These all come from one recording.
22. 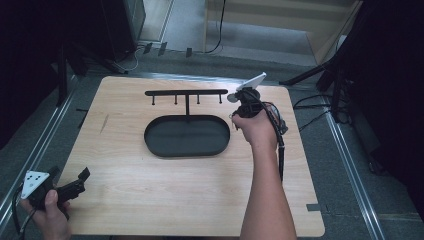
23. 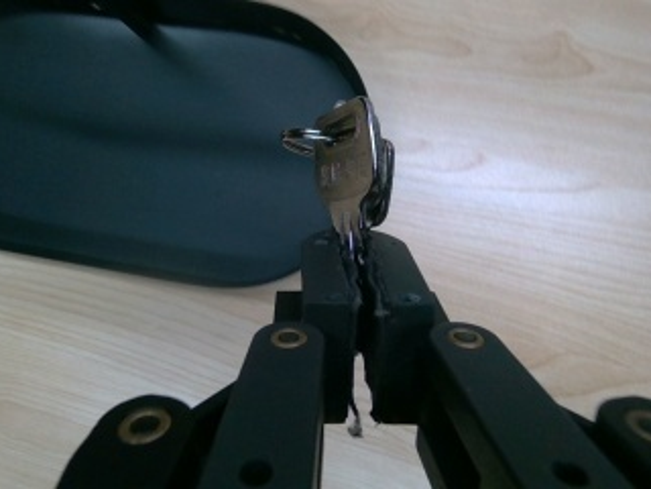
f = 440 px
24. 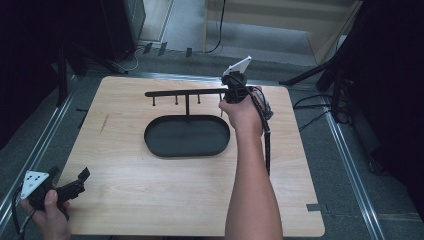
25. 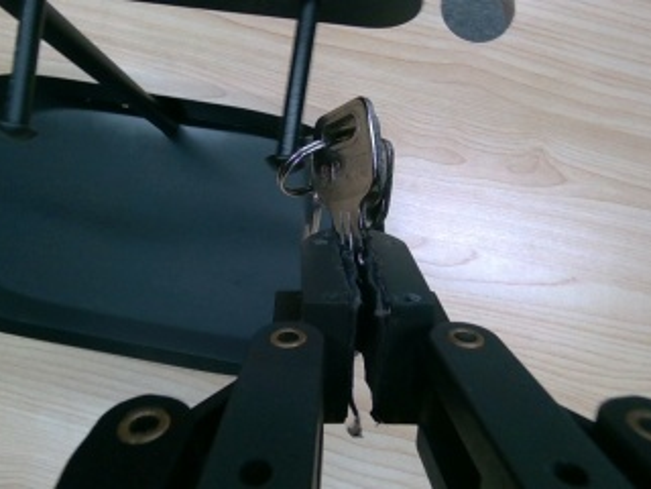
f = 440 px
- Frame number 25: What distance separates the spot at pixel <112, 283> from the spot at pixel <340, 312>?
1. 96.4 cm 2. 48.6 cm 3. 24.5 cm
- 3.
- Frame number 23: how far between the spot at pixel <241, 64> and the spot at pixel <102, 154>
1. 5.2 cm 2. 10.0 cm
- 2.
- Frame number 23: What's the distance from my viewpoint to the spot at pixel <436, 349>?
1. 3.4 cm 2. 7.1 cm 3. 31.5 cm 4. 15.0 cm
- 2.
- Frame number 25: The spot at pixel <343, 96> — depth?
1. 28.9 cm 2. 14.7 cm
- 1.
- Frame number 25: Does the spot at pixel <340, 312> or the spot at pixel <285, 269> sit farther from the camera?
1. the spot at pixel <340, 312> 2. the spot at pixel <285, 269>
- 2.
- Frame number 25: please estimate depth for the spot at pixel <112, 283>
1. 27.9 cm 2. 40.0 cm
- 1.
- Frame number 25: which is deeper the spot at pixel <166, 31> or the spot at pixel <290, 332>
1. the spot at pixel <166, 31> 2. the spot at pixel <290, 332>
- 1.
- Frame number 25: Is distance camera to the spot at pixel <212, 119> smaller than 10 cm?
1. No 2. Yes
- 1.
